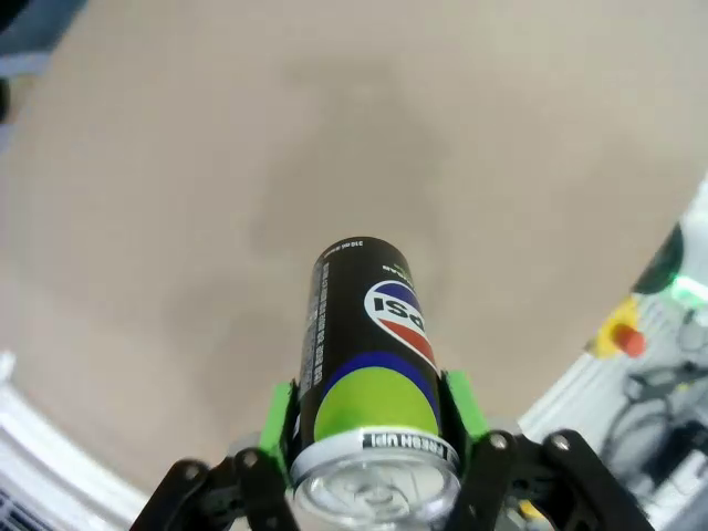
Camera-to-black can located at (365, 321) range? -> about 144 mm
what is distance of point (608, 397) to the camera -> about 580 mm
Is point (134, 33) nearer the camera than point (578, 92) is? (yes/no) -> yes
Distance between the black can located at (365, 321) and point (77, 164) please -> about 303 mm
